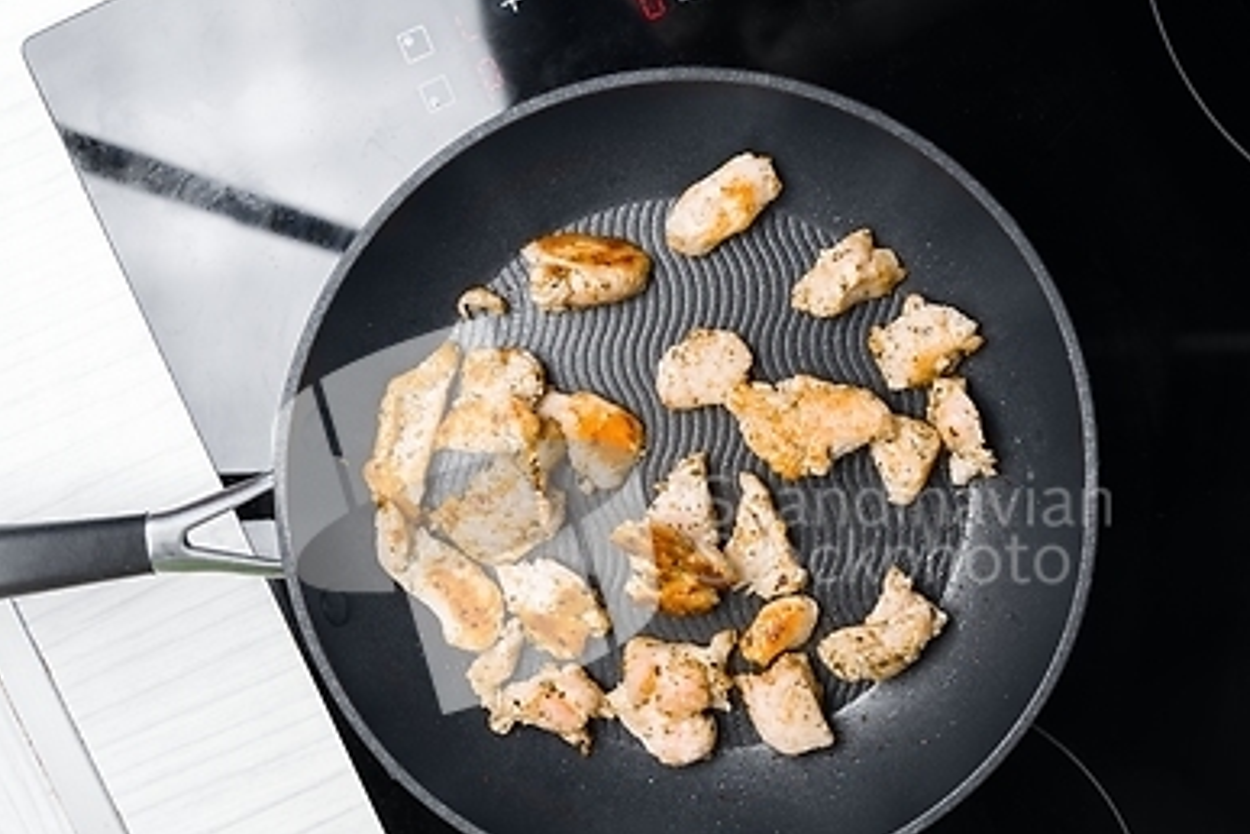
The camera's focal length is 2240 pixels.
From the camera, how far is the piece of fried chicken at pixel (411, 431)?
~78 centimeters
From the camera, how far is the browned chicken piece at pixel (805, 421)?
~77 centimeters
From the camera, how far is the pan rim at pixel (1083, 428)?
~74 centimeters
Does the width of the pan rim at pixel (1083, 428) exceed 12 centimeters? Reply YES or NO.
YES
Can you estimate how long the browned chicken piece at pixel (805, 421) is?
~5 centimeters
